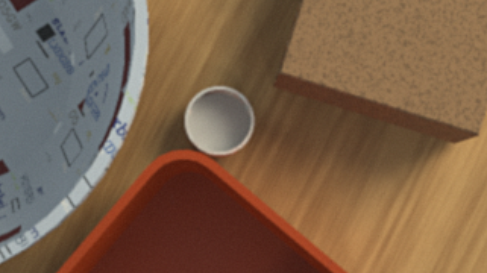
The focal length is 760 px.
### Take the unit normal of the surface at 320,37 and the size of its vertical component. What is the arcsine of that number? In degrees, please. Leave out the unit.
90

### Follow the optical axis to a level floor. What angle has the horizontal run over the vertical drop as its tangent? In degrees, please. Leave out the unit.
7

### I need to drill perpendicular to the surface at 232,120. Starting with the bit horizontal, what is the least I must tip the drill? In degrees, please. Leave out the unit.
90

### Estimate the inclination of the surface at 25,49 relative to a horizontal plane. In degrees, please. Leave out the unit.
0

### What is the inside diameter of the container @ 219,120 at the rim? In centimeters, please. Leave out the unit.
2.9

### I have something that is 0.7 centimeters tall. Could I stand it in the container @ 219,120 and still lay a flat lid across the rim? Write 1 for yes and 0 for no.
1

